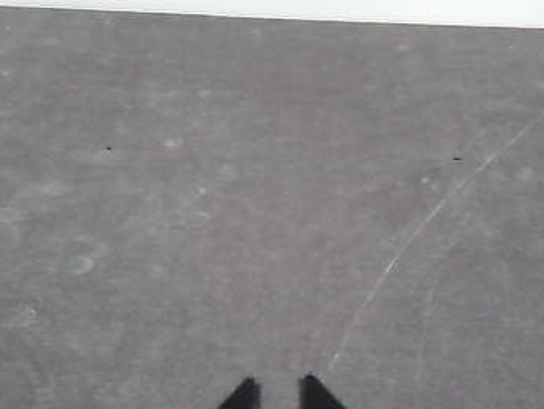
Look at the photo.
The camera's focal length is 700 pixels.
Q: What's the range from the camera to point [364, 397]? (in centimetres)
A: Around 27.9cm.
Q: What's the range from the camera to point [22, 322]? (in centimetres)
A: Around 30.6cm.
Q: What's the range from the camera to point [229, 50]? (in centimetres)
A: Around 61.8cm.
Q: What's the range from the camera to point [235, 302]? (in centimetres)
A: Around 32.6cm.
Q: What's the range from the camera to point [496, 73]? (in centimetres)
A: Around 60.4cm.
